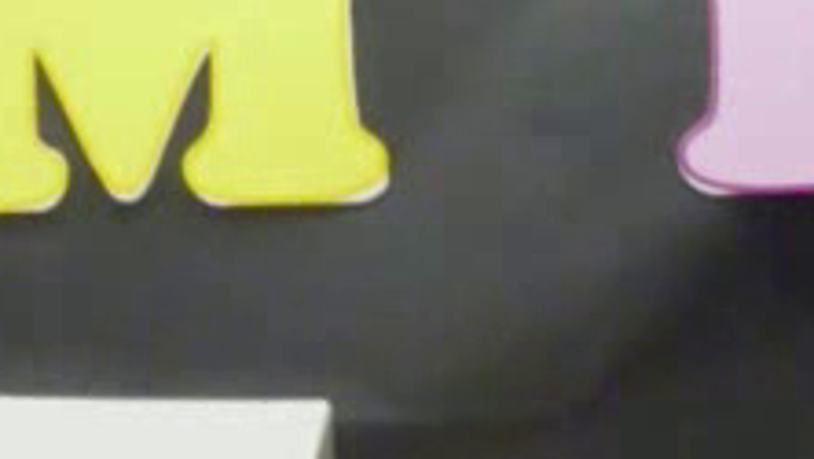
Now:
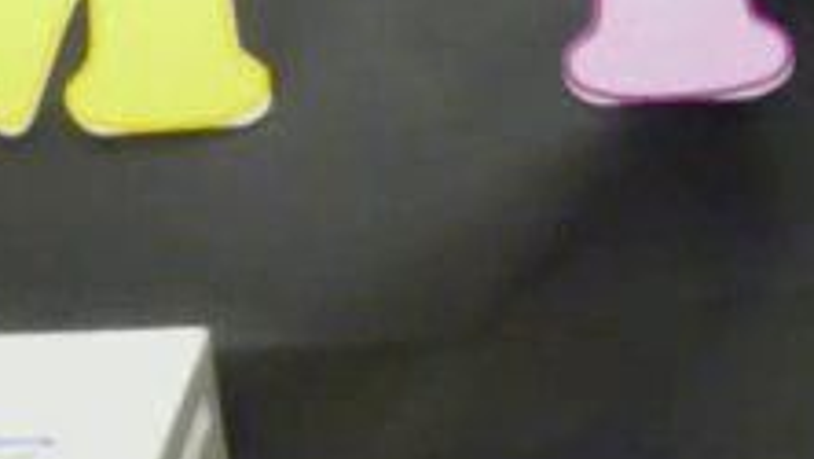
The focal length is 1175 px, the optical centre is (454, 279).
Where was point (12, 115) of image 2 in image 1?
[128, 180]
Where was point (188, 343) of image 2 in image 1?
[312, 415]
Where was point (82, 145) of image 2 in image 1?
[198, 213]
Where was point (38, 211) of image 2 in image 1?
[151, 276]
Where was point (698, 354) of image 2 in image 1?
[794, 435]
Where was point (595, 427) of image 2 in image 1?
out of view
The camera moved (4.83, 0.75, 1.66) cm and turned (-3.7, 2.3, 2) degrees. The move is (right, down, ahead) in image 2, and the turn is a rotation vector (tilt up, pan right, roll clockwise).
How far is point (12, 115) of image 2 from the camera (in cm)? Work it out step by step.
Same point in image 1: (128, 180)
Lens distortion: too large to triangulate
Depth by eye ≈ 83.7 cm
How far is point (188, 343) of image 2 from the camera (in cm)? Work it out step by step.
Same point in image 1: (312, 415)
Lens distortion: too large to triangulate
Depth by eye ≈ 74.0 cm
